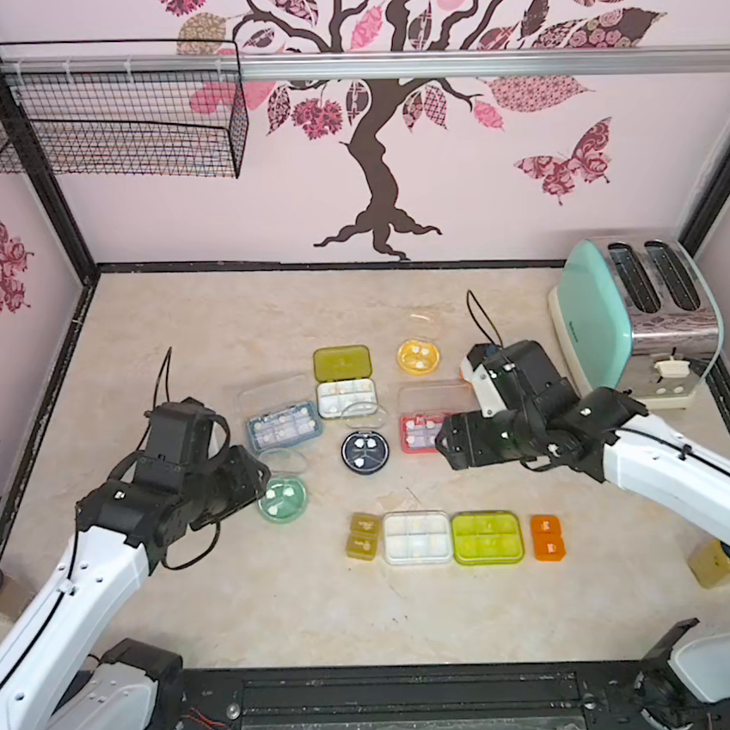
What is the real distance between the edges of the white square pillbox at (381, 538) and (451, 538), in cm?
9.9
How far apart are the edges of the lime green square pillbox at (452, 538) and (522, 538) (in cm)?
10.0
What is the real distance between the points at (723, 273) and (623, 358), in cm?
39.4
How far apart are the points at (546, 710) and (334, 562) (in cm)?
31.7
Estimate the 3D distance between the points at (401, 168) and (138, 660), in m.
0.847
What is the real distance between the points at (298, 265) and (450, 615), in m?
0.705
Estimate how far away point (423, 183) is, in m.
1.159
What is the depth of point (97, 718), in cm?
55.8
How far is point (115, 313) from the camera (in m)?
1.163
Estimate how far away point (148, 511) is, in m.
0.555
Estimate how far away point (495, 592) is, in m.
0.848
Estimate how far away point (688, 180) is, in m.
1.173
